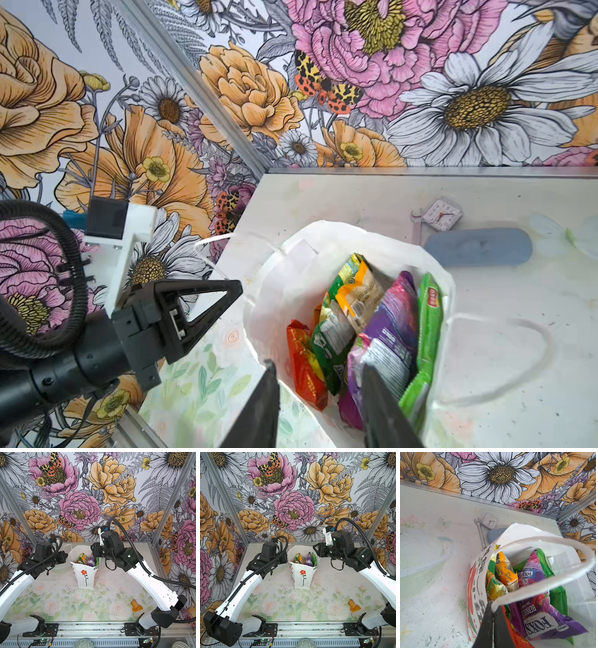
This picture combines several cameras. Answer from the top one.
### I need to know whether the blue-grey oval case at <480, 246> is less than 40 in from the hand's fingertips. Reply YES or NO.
YES

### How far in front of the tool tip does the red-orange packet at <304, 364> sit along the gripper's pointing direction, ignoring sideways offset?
13.6 cm

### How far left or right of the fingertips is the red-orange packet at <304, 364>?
1.3 cm to the left

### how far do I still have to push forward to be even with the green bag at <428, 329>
11.9 cm

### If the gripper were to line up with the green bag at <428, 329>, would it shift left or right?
right

